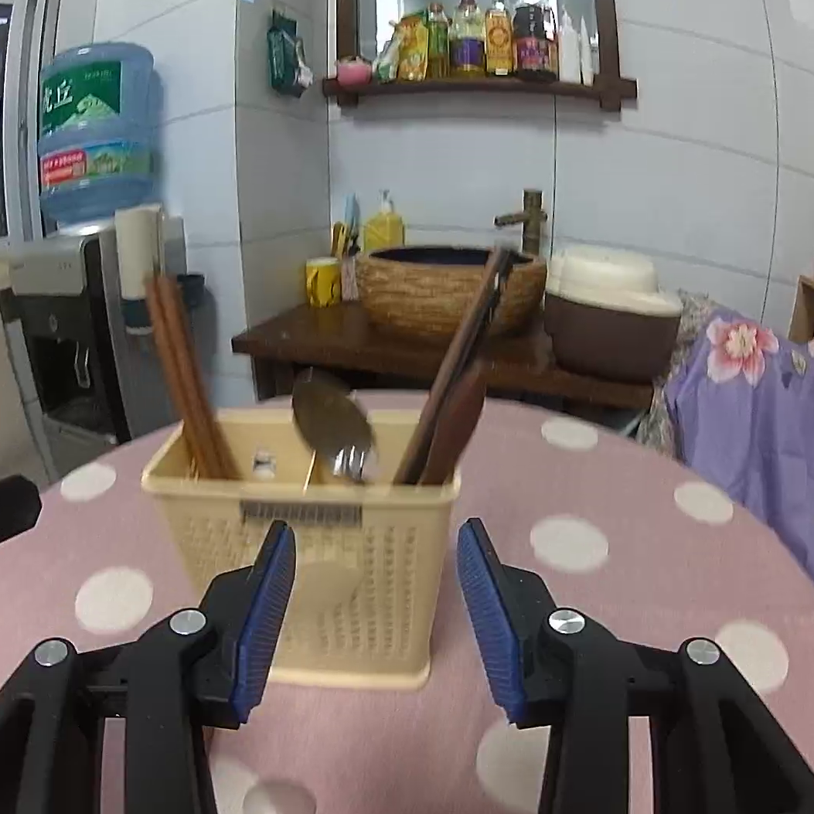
How wide is the metal spoon @ (x=334, y=426) where the fingers would close on it?
33mm
